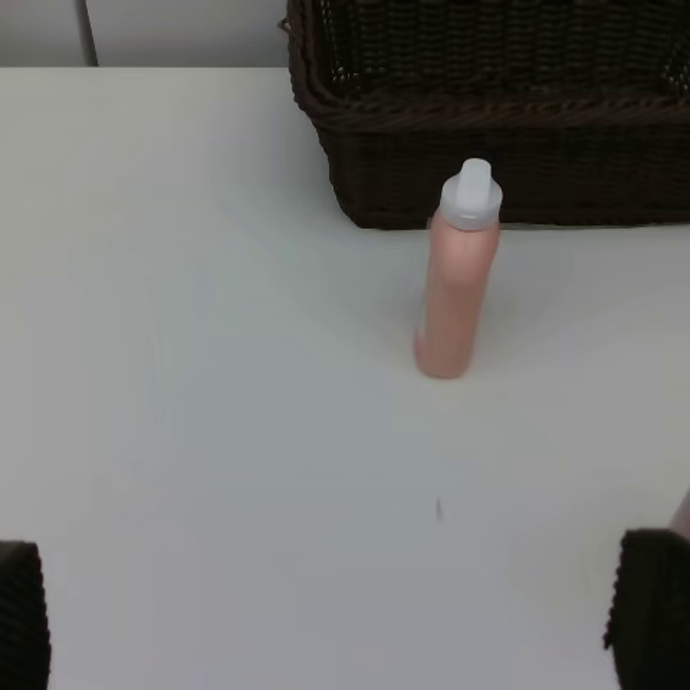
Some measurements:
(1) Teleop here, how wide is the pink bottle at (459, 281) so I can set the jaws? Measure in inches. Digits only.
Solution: 1.1
